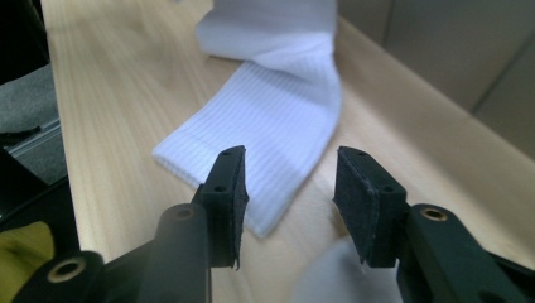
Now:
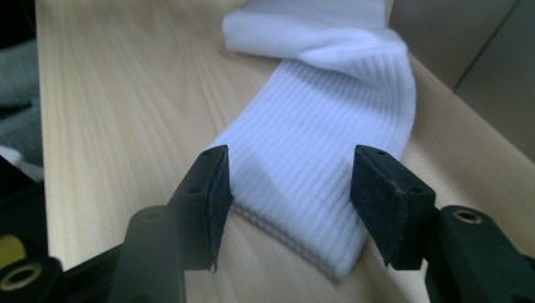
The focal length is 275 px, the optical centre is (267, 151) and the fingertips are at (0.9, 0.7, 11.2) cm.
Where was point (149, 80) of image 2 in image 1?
[143, 70]
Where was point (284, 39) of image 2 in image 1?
[242, 44]
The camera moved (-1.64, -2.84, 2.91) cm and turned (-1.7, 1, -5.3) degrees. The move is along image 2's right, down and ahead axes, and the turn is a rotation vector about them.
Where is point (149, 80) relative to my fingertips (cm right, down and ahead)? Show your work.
In image 1: (143, 70)
Lens distortion: small
Without the rotation = (143, 70) rotated by (1.7, -1, 5.3) degrees = (144, 49)
Shift in y = 49 − 80 = -31 px
Pixels from centre = 49 − 151 = -102 px
Depth = (focal length × move down − pixels from centre × move ahead) ÷ shift = (275 × (-2.84) − (-102) × 2.91) ÷ (-31) = (-781 − (-296.82)) ÷ (-31) = -484.18 ÷ (-31) = 15.6 cm
Right of the camera = (x − centre x) × depth ÷ focal length = (149 − 267) × 15.6 ÷ 275 = -6.7 cm
Down from the camera = (y − centre y) × depth ÷ focal length = (80 − 151) × 15.6 ÷ 275 = -4.0 cm
Offset = (right, down, depth) − fingertips = (-6.7, -4.0, 15.6) − (0.9, 0.7, 11.2) = (-7.6, -4.7, 4.4) cm
Would the fingertips close on that exact spot? no
